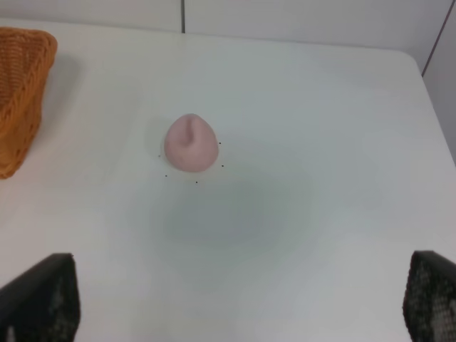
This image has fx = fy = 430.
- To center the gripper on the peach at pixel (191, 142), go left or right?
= left
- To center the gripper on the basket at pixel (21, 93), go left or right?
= left
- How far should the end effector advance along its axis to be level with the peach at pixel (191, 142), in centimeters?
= 36.6
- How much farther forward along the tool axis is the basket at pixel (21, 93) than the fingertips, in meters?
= 0.353
